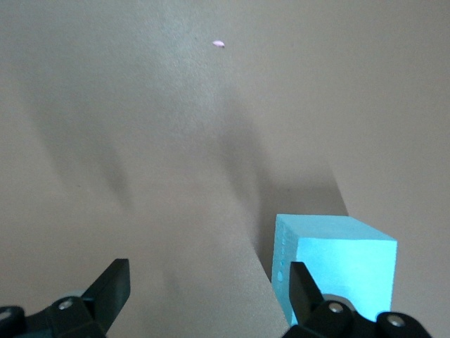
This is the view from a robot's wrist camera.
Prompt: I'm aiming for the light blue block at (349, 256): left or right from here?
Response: right

